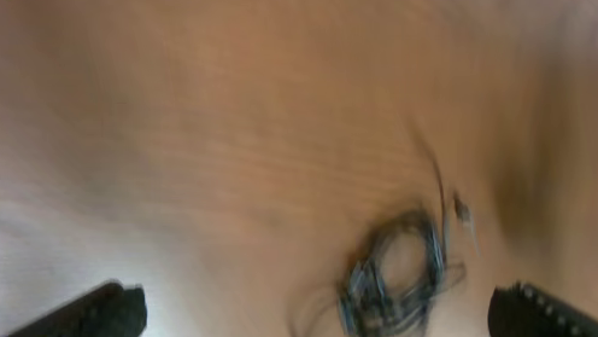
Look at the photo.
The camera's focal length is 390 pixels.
Q: Looking at this photo, is the point at (339, 193) or the point at (58, 320) farther from where the picture was taken?
[1] the point at (339, 193)
[2] the point at (58, 320)
A: 1
Q: Looking at this photo, is the point at (240, 120) or the point at (593, 41) farther from where the picture was taken?
[1] the point at (593, 41)
[2] the point at (240, 120)
A: 1
Q: Looking at this photo, is the point at (452, 53) or the point at (235, 274) farther from where the picture was taken?
[1] the point at (235, 274)
[2] the point at (452, 53)
A: 2
Q: Looking at this photo, what's the depth of the point at (560, 98)?
[1] 516 millimeters
[2] 324 millimeters
A: 1
Q: How far from the point at (339, 193) is the point at (560, 98)?
[1] 1129 millimeters
[2] 659 millimeters
[3] 385 millimeters
[4] 225 millimeters
A: 3
